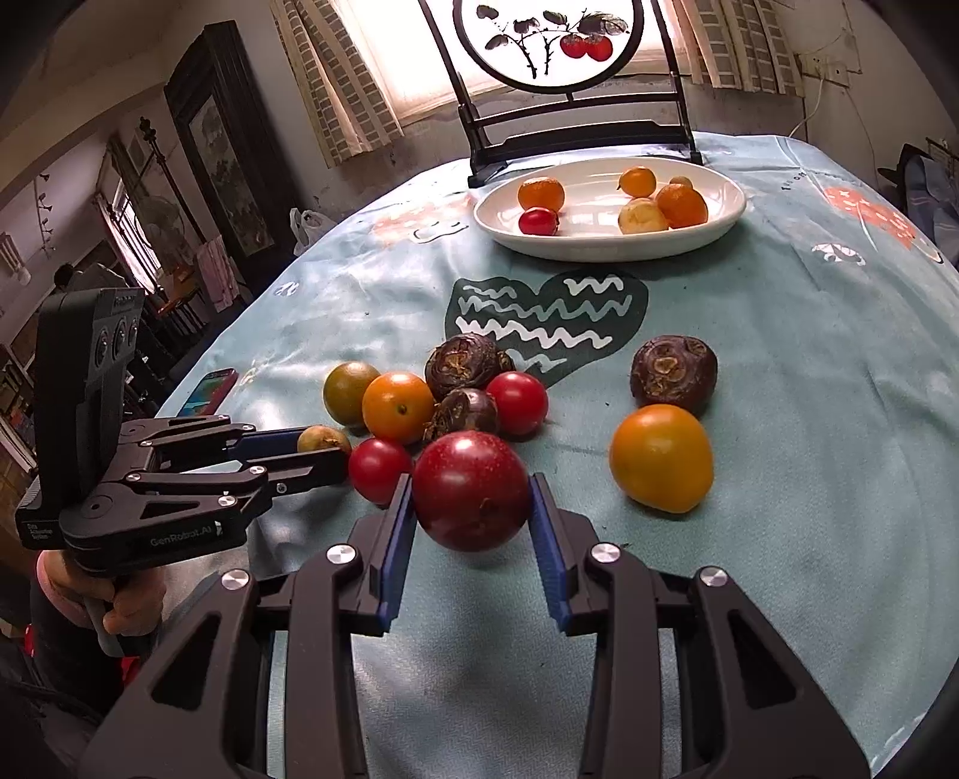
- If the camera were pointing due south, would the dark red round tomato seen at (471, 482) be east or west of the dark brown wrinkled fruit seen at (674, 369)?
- East.
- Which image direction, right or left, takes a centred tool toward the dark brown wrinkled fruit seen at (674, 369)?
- Right.
